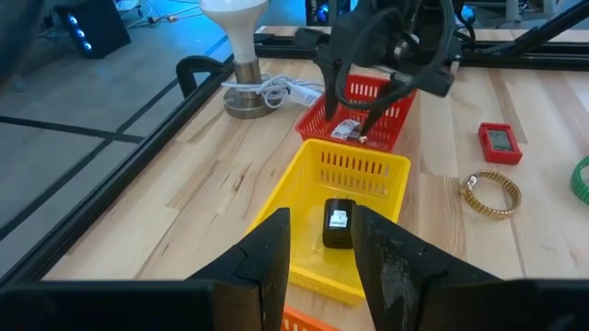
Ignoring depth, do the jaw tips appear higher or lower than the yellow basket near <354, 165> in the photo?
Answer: lower
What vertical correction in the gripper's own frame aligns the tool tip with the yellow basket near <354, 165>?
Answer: 5.2 cm down
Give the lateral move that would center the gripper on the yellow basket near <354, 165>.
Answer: 5.2 cm right
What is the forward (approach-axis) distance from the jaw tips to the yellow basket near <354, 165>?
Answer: ~20.7 cm
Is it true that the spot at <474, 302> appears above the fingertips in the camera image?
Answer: no
